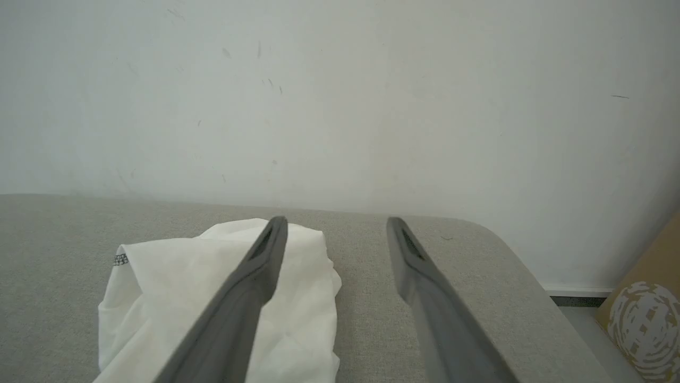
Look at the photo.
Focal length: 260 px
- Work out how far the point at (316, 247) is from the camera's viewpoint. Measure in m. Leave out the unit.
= 0.257
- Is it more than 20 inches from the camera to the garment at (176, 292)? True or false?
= False
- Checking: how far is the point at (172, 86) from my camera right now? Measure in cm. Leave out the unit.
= 50.9
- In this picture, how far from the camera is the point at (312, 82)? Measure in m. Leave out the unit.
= 0.486
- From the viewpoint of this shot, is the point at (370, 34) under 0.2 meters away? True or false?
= False
